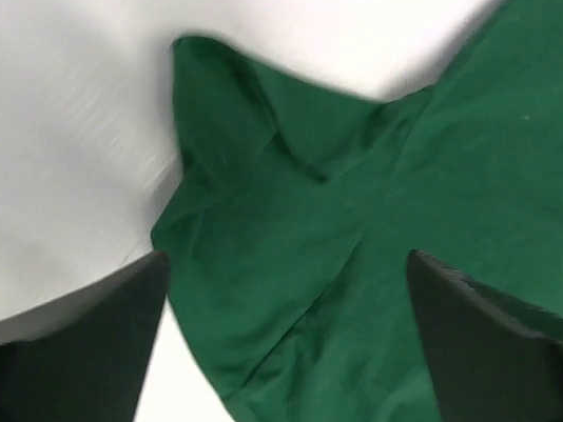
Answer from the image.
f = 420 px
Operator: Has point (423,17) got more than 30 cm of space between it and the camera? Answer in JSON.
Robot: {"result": false}
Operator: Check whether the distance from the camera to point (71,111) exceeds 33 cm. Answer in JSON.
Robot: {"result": false}
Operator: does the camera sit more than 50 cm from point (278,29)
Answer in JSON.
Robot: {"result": false}
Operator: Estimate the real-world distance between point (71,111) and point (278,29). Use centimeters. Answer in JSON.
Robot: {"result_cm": 11.1}
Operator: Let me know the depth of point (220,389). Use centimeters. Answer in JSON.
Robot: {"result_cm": 23.8}
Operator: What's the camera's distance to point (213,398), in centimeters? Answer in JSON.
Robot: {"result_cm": 24.0}
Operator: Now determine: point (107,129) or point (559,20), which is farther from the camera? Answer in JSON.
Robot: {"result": "point (559,20)"}
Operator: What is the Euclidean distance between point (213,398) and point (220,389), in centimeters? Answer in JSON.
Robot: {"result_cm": 0.7}
